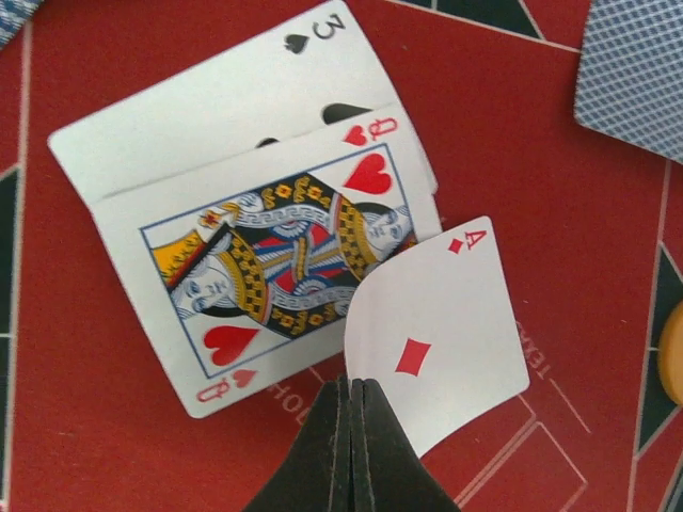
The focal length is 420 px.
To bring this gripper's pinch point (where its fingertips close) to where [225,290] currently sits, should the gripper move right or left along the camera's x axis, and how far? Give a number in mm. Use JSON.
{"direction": "left", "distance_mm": 32}

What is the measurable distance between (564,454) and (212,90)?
6.53 inches

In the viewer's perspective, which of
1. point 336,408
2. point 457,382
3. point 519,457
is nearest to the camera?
point 336,408

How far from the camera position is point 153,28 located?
104 millimetres

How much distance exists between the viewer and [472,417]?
0.438 ft

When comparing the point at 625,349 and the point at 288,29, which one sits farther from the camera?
the point at 625,349

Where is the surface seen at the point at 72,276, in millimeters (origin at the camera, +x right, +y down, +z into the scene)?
(-66, 5, 102)

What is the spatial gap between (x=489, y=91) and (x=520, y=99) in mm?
12

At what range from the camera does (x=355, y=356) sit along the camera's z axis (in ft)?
0.348

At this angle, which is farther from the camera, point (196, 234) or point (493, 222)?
point (493, 222)

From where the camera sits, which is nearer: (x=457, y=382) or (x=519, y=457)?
(x=457, y=382)

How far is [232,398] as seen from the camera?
4.47 inches

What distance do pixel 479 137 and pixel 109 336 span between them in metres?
0.121

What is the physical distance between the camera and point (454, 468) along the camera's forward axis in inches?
5.35

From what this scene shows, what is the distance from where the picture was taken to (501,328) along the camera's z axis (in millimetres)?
126

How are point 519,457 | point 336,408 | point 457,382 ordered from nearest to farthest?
point 336,408, point 457,382, point 519,457

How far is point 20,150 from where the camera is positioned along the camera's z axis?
3.84 inches

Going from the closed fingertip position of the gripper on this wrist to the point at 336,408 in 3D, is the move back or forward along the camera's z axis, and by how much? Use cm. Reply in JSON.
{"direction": "back", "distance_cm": 1.9}

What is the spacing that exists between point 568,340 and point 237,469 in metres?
0.117

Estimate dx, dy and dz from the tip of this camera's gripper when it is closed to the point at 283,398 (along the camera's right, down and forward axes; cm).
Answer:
(-1.8, 0.7, 2.3)

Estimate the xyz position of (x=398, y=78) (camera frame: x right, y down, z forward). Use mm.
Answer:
(18, -53, 122)

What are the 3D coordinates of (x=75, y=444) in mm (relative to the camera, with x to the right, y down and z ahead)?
(-66, 47, 105)

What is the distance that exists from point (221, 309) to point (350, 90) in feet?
0.228

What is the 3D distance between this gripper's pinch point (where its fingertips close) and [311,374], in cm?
2.7

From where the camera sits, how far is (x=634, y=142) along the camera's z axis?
0.455ft

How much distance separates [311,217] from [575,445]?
0.127 metres

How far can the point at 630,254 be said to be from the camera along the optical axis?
0.494 ft
